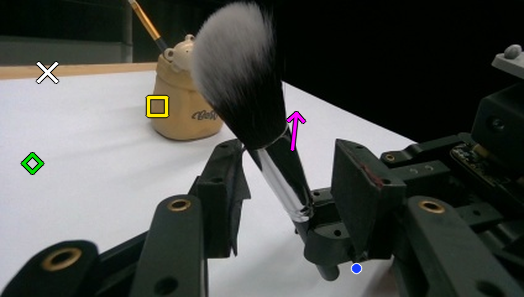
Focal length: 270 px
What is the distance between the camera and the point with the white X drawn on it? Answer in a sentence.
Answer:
The point with the white X drawn on it lies at roughly 38.6 centimeters from the camera.
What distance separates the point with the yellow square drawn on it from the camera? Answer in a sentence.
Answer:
From where the picture was taken, the point with the yellow square drawn on it is about 27.4 centimeters away.
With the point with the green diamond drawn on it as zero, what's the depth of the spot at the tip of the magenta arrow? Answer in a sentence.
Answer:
Measured from the camera, the spot at the tip of the magenta arrow sits behind the point with the green diamond drawn on it by 23.2 centimeters.
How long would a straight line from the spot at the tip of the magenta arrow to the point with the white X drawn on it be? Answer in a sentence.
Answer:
The distance from the spot at the tip of the magenta arrow to the point with the white X drawn on it is 37.5 centimeters.
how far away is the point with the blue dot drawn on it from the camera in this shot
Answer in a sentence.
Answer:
Relative to the camera, the point with the blue dot drawn on it sits at a depth of 20.5 centimeters.
